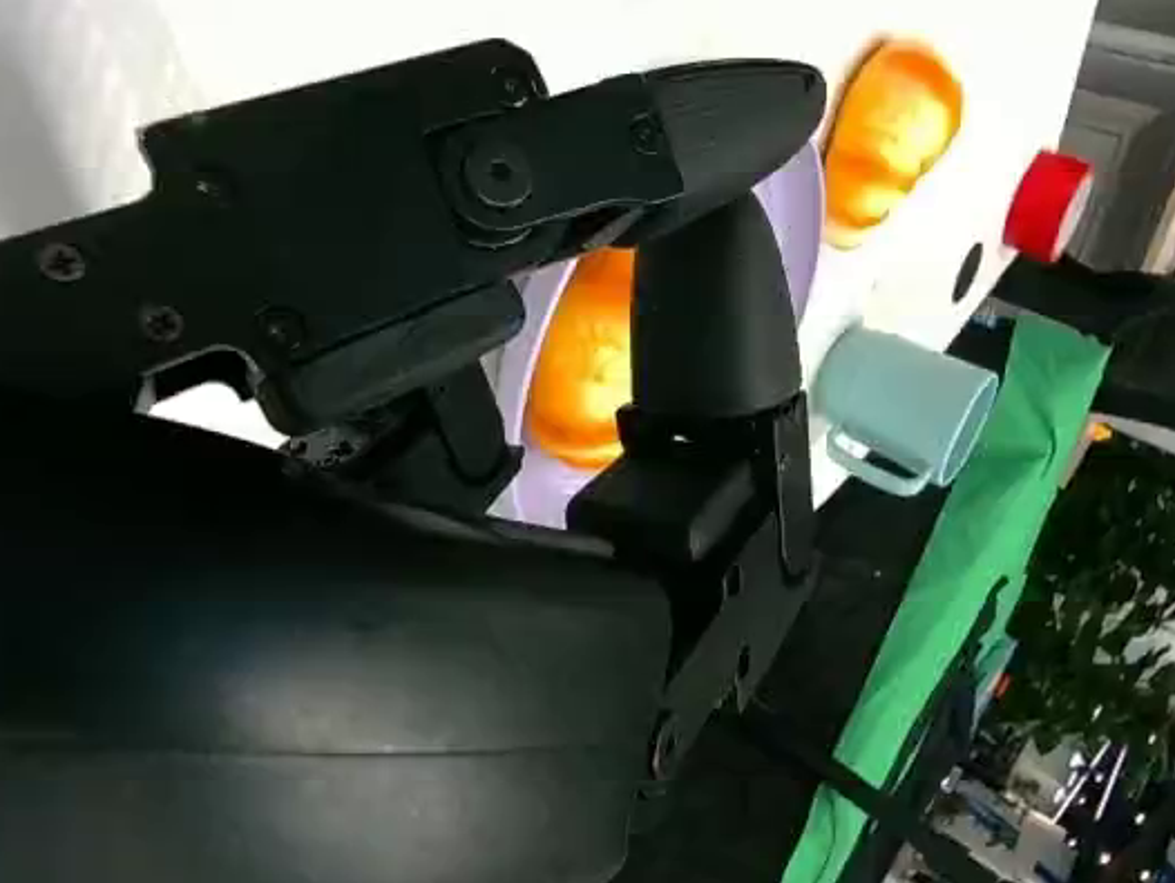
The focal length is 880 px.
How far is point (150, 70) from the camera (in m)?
0.17
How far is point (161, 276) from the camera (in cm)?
6.2
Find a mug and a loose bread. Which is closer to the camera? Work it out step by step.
Mug: pixel (896, 410), depth ≈ 53.8 cm
Loose bread: pixel (896, 108), depth ≈ 41.1 cm
Comparison: 41.1 < 53.8
Closer to the camera: loose bread
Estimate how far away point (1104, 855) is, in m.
4.69
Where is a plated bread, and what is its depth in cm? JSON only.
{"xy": [586, 367], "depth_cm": 31.0}
